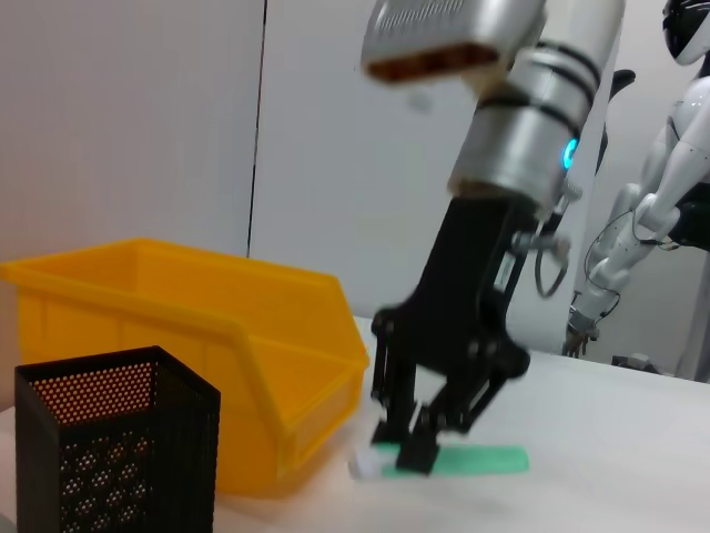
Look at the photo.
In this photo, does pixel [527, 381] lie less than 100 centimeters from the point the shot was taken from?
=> yes
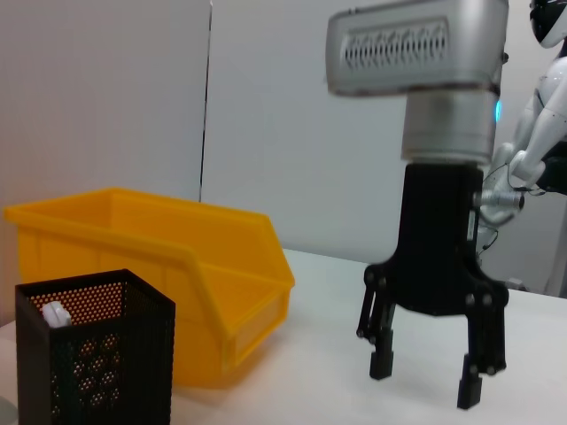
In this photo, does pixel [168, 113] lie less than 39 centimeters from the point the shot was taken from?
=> no
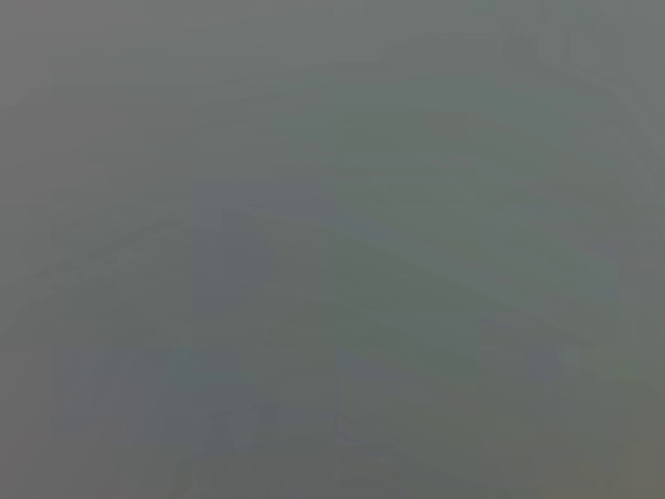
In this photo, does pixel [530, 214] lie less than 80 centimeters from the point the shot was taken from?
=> yes
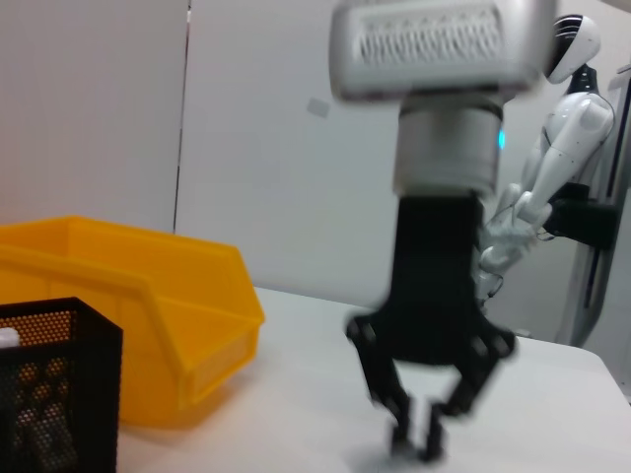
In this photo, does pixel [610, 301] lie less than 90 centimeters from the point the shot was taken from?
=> no
